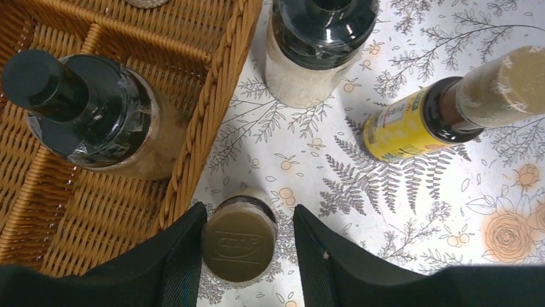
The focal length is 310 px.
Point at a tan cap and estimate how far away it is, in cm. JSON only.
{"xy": [509, 90], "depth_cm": 12.1}
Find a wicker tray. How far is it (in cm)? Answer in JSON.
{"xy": [46, 216], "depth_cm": 24.2}
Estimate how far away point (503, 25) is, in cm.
27.7
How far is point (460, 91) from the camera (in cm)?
14.4
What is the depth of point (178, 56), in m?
0.228
